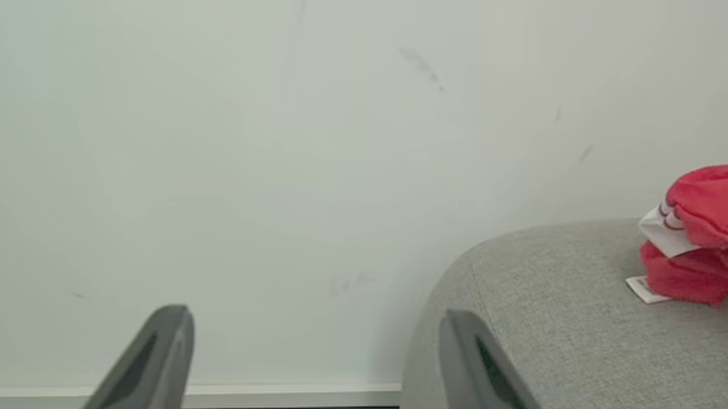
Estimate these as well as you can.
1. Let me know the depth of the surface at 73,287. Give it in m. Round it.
0.65 meters
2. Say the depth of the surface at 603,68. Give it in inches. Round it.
23 inches
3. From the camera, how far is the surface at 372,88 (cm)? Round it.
59 centimeters
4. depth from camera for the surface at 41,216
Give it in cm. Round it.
62 centimeters
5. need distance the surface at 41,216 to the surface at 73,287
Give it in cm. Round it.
8 centimeters
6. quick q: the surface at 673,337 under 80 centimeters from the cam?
Yes
